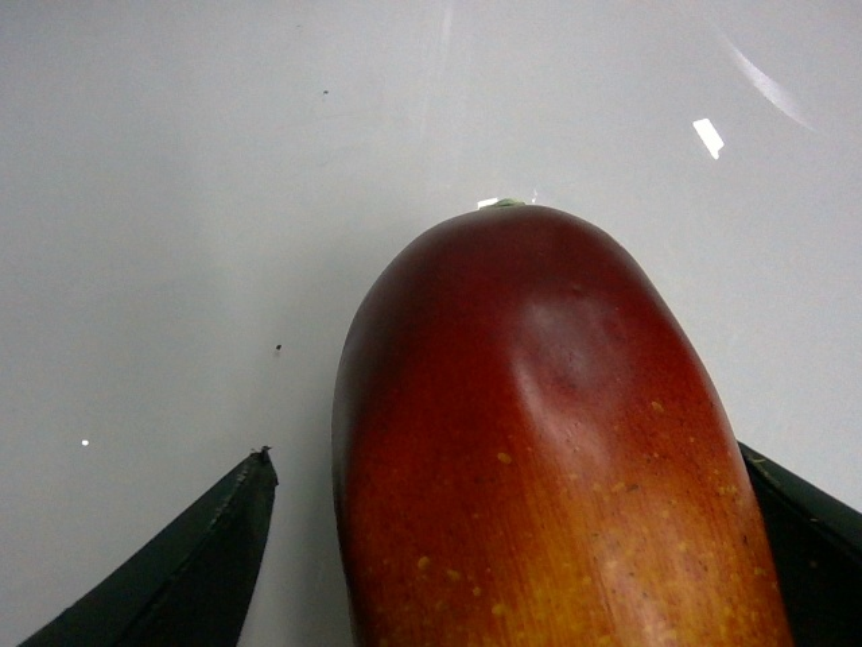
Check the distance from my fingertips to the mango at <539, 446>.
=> 0.036 m.
